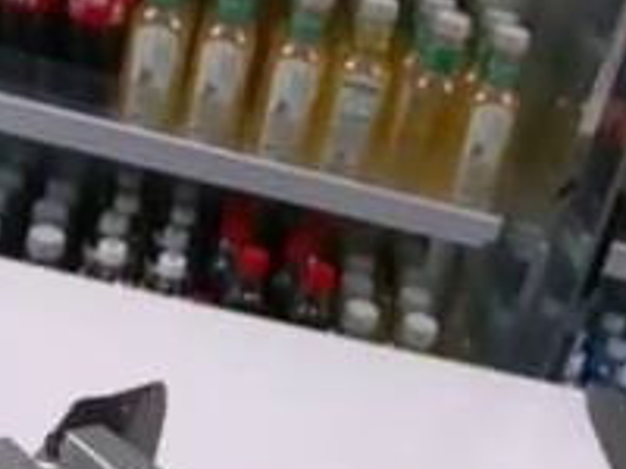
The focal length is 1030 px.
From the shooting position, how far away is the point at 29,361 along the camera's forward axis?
493 millimetres

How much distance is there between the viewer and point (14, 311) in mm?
519

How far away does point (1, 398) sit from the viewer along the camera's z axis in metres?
0.464

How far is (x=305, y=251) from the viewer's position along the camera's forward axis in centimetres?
115.3

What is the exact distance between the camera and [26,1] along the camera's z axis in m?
0.982

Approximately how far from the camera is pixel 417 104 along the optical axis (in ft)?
3.411

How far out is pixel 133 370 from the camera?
510mm
